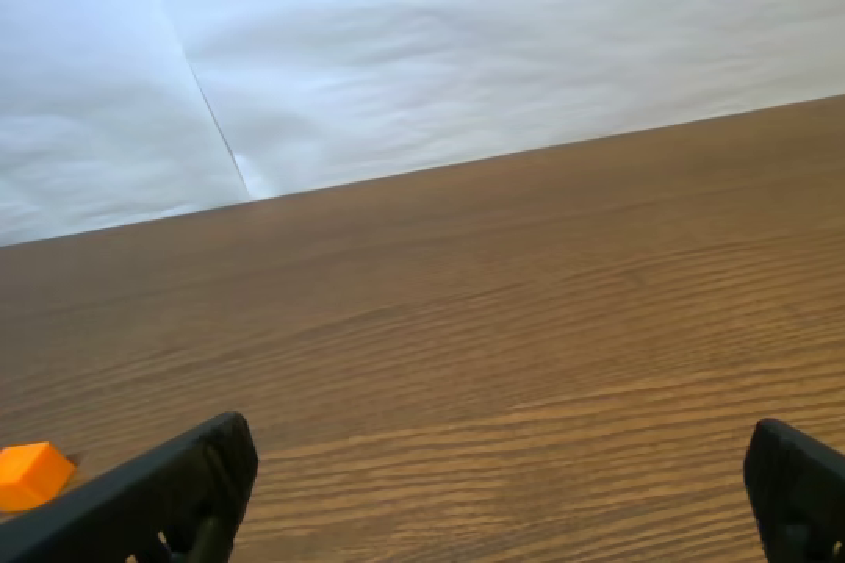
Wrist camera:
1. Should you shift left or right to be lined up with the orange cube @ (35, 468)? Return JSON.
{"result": "left"}
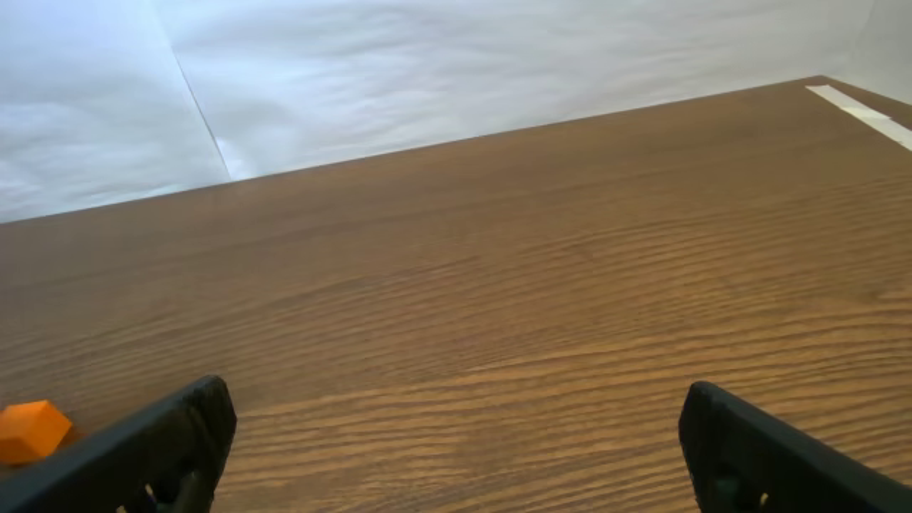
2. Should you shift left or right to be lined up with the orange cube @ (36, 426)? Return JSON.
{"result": "left"}
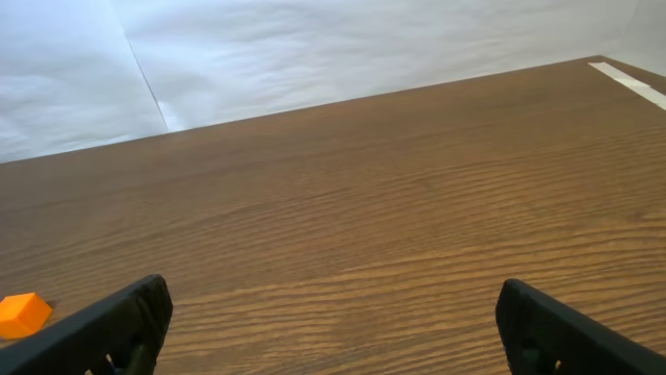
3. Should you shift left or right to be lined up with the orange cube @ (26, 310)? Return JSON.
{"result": "left"}
